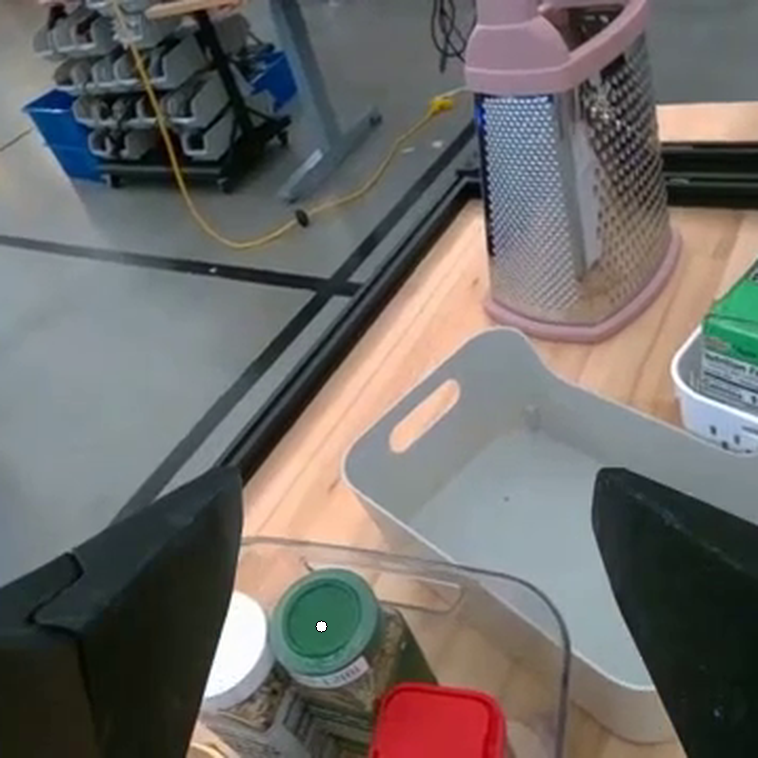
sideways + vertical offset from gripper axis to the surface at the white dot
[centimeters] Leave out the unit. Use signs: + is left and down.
+2.6, +12.3
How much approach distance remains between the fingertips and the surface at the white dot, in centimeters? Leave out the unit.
12.0
